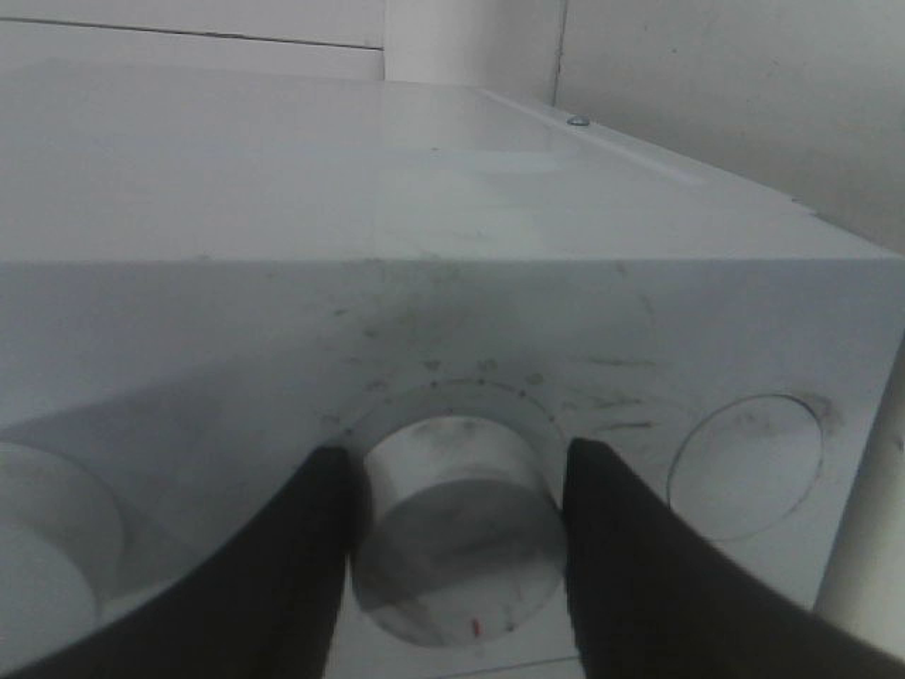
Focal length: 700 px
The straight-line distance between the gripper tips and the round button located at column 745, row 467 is 6 centimetres.
